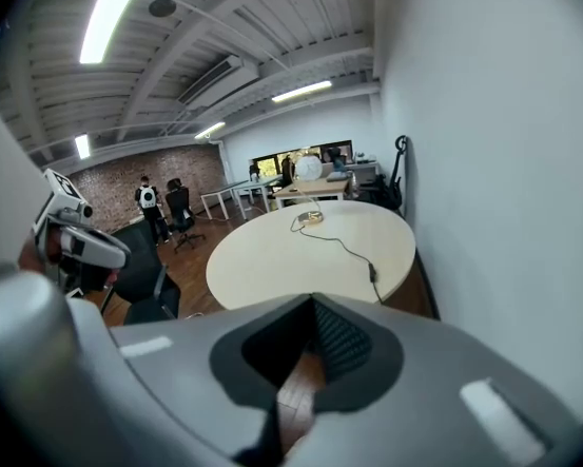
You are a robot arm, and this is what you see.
Of the spot at pixel (194, 150) and the spot at pixel (349, 227), is the latter farther from the camera?
no

how far away is the spot at pixel (199, 245) from the camera in this shot
No need to be exact.
It's about 298 cm away.

What's the spatial distance between the spot at pixel (199, 245) and the spot at pixel (313, 232)? No need to be exact.
approx 293 cm

how far the spot at pixel (393, 226) from the spot at pixel (325, 97)
No need to be exact.
Roughly 365 cm in a straight line.

Quick sanity check: the spot at pixel (325, 97) more than 200 cm out from the camera?
yes

Depth-wise, which is further back, the spot at pixel (313, 232) or the spot at pixel (302, 212)?
Looks like the spot at pixel (302, 212).

